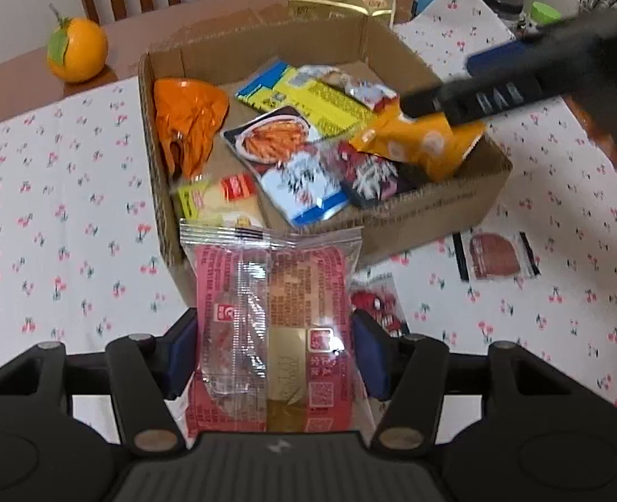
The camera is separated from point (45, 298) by 28.3 centimeters.
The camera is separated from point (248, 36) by 37.2 centimeters.
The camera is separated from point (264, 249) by 15.4 centimeters.
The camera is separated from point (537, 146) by 40.4 centimeters.
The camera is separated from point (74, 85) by 42.1 centimeters.
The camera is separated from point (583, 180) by 38.4 centimeters.
